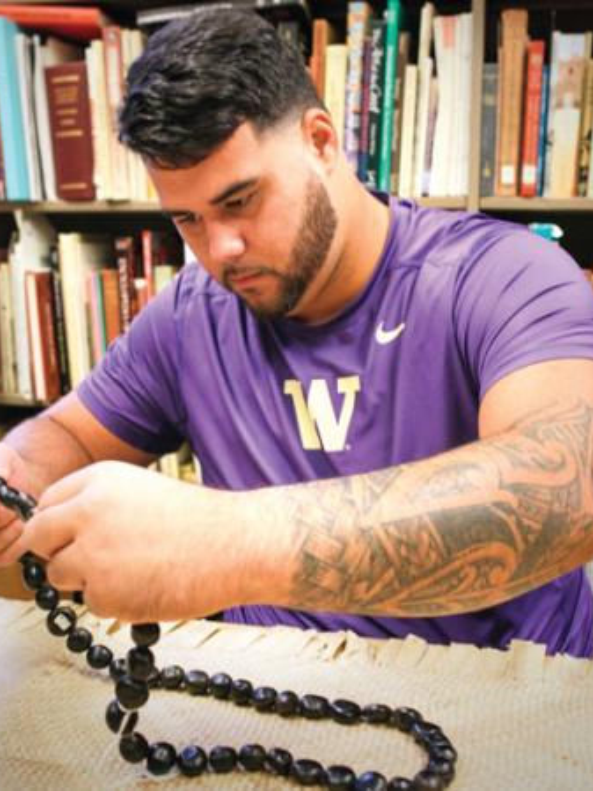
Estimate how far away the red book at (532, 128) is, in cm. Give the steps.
Edges: (535, 40), (528, 197)
True size ≈ 30.8 cm
Apparent size = √((535 - 528)² + (197 - 40)²) = 157 px
Focal length ≈ 730 px
Distance from the camera = focal length · true size / apparent size = 730 · 30.8 / 157 = 143.2 cm
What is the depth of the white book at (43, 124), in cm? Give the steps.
Edges: (52, 37), (55, 201)
True size ≈ 37.2 cm
Apparent size = √((55 - 52)² + (201 - 37)²) = 164 px
Distance from the camera = focal length · true size / apparent size = 730 · 37.2 / 164 = 165.6 cm
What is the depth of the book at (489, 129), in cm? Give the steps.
Edges: (490, 62), (486, 196)
True size ≈ 26.7 cm
Apparent size = √((490 - 486)² + (196 - 62)²) = 134 px
Distance from the camera = focal length · true size / apparent size = 730 · 26.7 / 134 = 145.5 cm
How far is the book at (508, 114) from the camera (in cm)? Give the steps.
Edges: (514, 9), (505, 196)
True size ≈ 36.6 cm
Apparent size = √((514 - 505)² + (196 - 9)²) = 187 px
Distance from the camera = focal length · true size / apparent size = 730 · 36.6 / 187 = 142.9 cm
